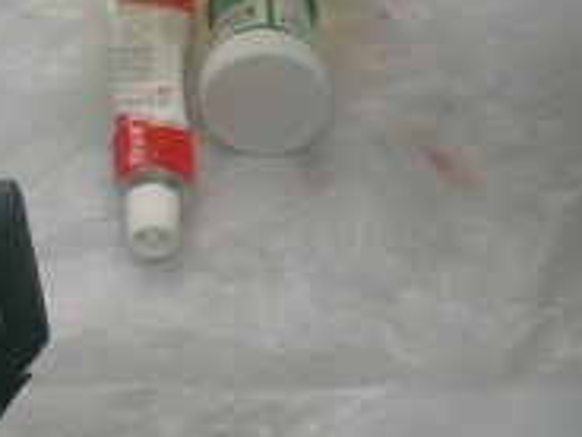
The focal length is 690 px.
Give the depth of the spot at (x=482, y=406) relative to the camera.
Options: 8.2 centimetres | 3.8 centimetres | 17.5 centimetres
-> 17.5 centimetres
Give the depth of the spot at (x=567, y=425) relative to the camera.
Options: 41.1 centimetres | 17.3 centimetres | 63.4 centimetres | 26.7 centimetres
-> 17.3 centimetres
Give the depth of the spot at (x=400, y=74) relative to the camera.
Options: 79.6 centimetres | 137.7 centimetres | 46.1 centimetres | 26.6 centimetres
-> 26.6 centimetres
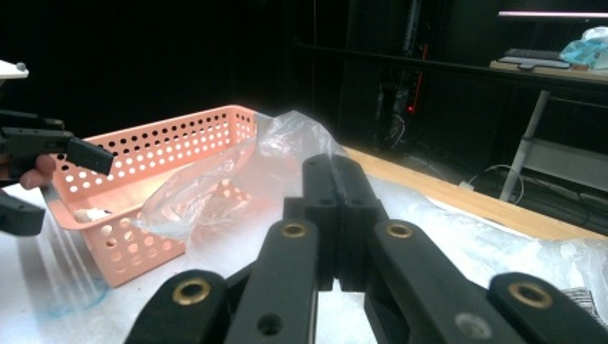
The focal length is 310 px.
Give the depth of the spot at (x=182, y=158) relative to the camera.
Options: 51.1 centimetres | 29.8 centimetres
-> 51.1 centimetres
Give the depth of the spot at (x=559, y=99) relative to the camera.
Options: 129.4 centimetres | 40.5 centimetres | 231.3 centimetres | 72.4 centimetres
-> 129.4 centimetres
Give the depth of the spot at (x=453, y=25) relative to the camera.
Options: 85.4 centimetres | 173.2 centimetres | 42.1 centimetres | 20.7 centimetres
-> 173.2 centimetres
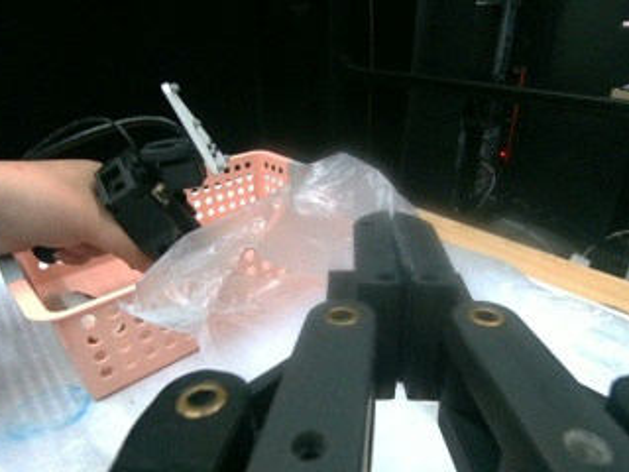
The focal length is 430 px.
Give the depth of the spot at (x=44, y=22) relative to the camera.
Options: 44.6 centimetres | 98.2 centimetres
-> 98.2 centimetres
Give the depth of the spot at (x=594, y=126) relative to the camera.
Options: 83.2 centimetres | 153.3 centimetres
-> 153.3 centimetres
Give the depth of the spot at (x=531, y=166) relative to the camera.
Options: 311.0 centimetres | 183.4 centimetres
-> 183.4 centimetres
